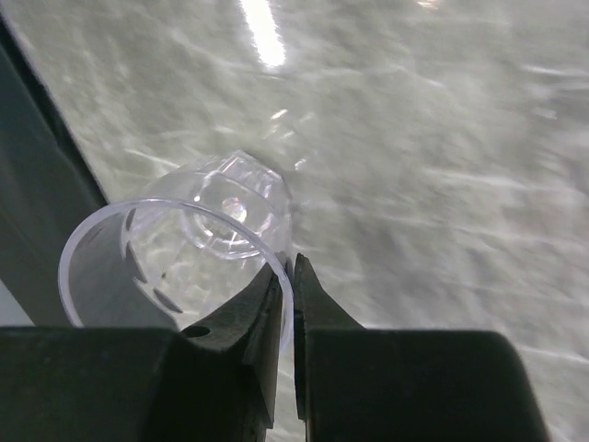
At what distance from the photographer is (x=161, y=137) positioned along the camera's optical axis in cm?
21.2

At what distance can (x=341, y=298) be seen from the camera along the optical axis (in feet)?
0.763

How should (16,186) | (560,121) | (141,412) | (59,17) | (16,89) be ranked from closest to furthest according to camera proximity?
(141,412)
(560,121)
(59,17)
(16,89)
(16,186)

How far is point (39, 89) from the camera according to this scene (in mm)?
215

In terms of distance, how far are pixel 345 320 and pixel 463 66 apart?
0.142 metres

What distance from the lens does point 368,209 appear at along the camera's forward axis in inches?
8.05

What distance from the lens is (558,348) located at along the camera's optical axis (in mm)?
216

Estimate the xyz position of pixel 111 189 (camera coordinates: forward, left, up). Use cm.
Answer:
(23.4, 12.3, 1.9)

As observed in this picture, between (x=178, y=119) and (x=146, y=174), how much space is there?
0.142ft

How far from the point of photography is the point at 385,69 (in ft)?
0.569

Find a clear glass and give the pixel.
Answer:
(185, 250)

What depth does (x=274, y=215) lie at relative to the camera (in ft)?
0.671

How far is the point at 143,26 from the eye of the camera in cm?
18.8

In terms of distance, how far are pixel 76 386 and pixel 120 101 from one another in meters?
0.213

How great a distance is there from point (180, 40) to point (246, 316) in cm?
16.2

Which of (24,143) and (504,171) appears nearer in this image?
(504,171)

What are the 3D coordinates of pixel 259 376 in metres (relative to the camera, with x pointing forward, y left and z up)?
(0.069, 0.008, -0.030)

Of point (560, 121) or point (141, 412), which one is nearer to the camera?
point (141, 412)
